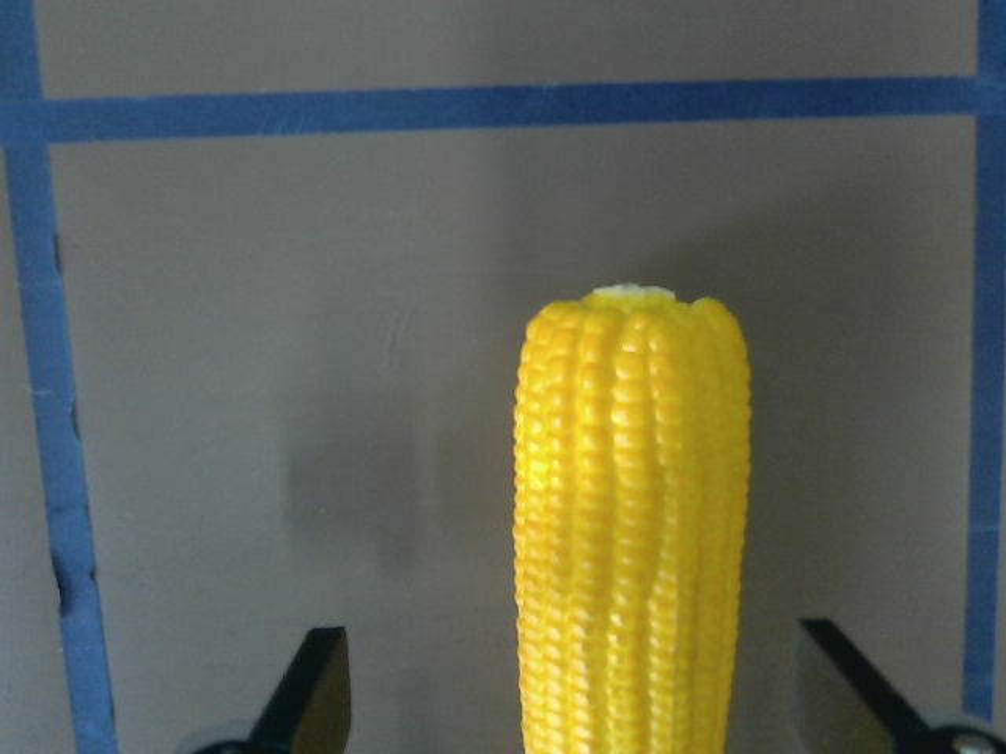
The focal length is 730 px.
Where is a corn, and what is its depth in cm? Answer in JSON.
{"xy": [634, 415], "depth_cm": 14.2}
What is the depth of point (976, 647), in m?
0.206
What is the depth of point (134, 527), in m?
0.179
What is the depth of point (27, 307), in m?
0.170
